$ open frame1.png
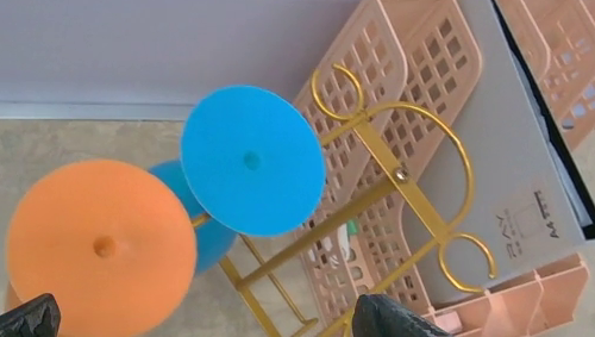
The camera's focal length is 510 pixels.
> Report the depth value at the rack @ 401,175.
Approximately 28.6 cm
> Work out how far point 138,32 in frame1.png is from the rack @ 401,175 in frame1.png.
Approximately 33.7 cm
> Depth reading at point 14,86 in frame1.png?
Approximately 54.2 cm
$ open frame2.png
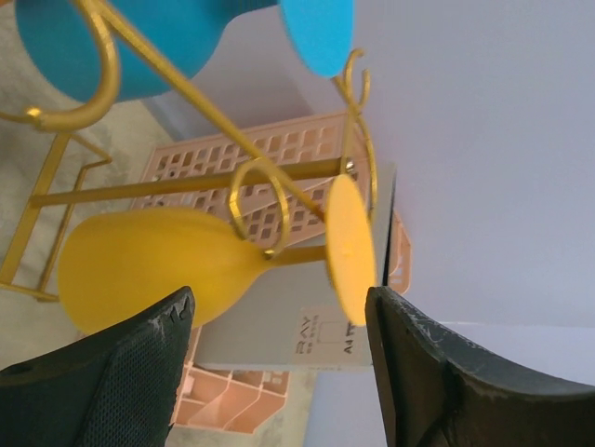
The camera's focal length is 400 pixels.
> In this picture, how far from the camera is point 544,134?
Approximately 44.1 cm
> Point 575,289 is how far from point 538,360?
Approximately 21.0 cm
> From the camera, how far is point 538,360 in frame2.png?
Approximately 82.2 cm
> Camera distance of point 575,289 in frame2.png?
Approximately 69.9 cm
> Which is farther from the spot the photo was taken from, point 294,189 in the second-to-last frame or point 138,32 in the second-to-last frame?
Point 138,32 in the second-to-last frame
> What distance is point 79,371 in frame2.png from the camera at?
Approximately 7.2 cm
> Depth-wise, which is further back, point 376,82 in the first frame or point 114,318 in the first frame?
Point 376,82 in the first frame
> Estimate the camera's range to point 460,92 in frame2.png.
Approximately 42.1 cm
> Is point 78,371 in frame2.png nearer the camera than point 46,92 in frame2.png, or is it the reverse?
Point 78,371 in frame2.png
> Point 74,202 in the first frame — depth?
Approximately 19.9 cm
